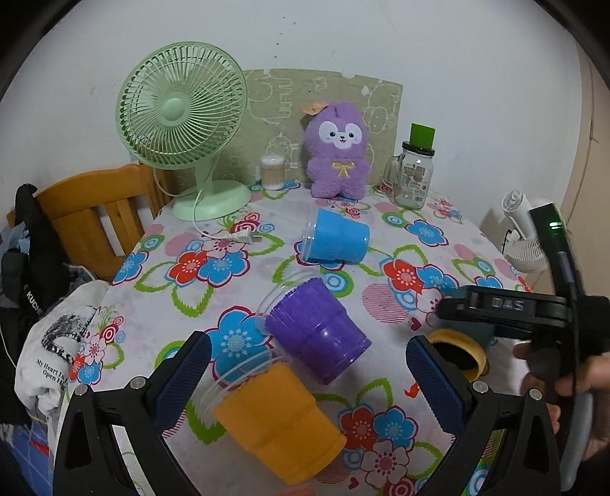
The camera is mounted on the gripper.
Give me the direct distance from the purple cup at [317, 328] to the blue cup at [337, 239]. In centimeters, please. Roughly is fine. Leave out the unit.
14

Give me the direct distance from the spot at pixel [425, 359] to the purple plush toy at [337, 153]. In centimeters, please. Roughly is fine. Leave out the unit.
43

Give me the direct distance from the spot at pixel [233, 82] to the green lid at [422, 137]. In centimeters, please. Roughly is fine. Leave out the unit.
36

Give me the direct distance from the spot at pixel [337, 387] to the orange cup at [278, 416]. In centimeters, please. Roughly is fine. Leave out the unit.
9

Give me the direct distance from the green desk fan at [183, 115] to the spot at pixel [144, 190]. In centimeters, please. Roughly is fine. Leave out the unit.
31

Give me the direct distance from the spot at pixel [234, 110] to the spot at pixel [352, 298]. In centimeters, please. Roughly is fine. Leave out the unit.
32

